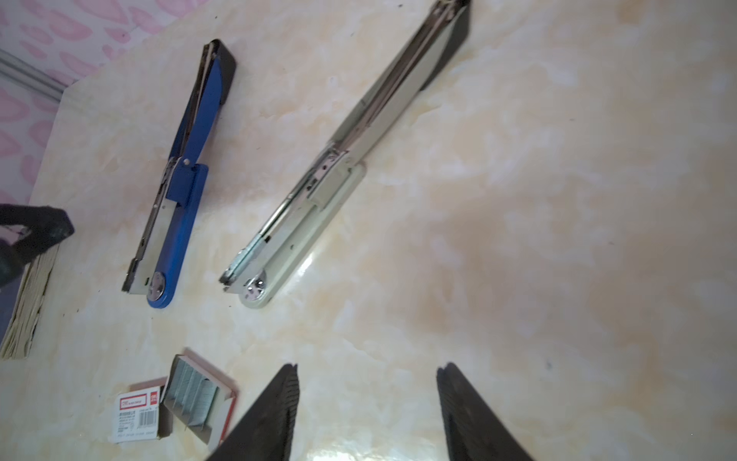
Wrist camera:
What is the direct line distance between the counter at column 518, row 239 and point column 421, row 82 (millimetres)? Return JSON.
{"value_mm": 132}
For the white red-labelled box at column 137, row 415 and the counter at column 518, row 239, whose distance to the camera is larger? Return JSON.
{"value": "white red-labelled box"}
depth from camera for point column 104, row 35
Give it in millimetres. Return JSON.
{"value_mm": 469}
